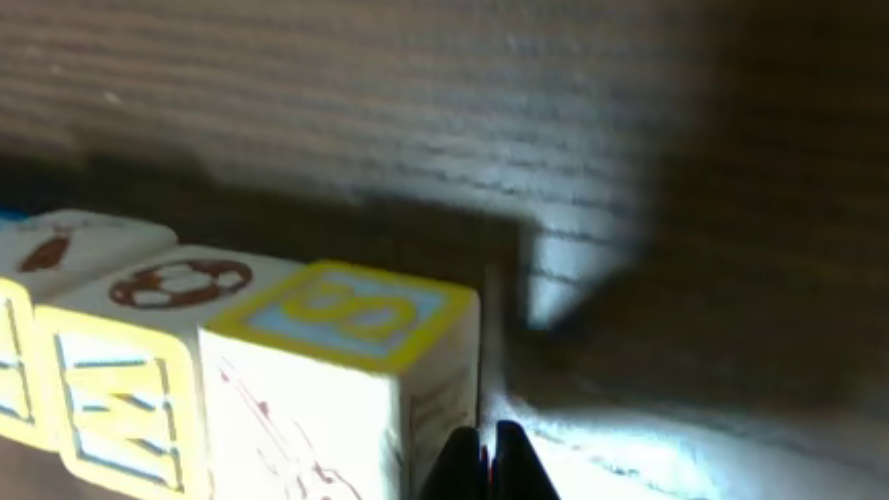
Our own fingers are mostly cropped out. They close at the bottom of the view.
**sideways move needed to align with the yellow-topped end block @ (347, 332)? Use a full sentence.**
The lateral offset of the yellow-topped end block @ (347, 332) from the gripper fingertips is 1.6 cm left.

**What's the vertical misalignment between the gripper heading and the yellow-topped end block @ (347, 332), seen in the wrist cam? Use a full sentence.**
In gripper coordinates, the vertical delta from the gripper's pointing axis to the yellow-topped end block @ (347, 332) is 2.4 cm up.

